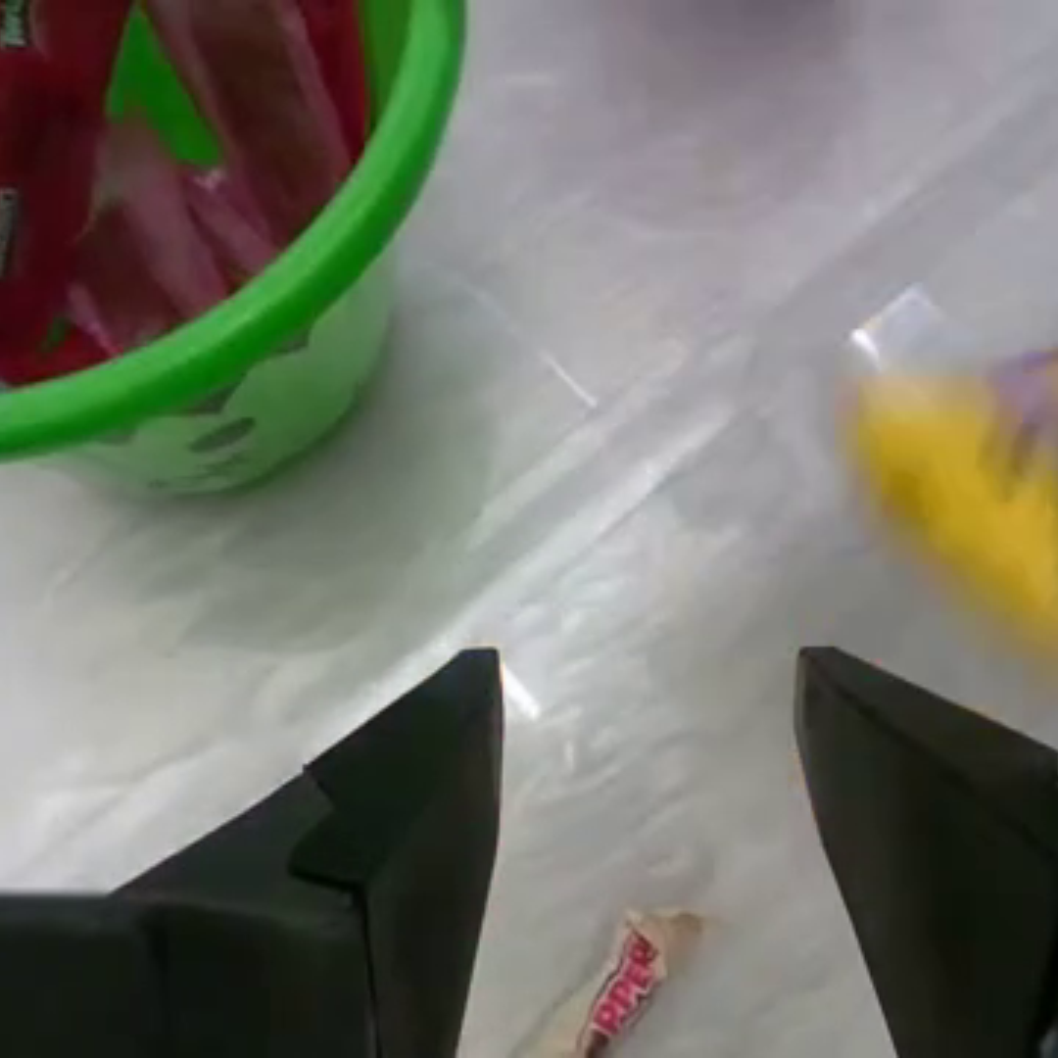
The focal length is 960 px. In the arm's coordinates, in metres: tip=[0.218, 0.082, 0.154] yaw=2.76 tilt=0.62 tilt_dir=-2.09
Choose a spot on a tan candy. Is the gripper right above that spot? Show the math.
Tan candy: pixel (627, 985)
Where the gripper would land: (542, 760)
Gap right in the image ~ 0.020 m
Gap up in the image ~ -0.056 m
Image right, in the arm's axes = (cos(yaw), sin(yaw)) = (cos(2.76), sin(2.76)) = (-0.928, 0.372)
Image up, in the arm's axes = (-sin(yaw), cos(yaw)) = (-0.372, -0.928)
Move = gap right * image right + gap up * image up = 0.020 * (-0.928, 0.372) + (-0.056) * (-0.372, -0.928) = (0.002, 0.059) m
Target = tip + move = (0.218, 0.082) + (0.002, 0.059) = (0.220, 0.141) m
Length of the move = sqrt(0.002**2 + 0.059**2) = 0.059 m
Lined up (within 0.02 m)? 0.059 >= 0.02, so no
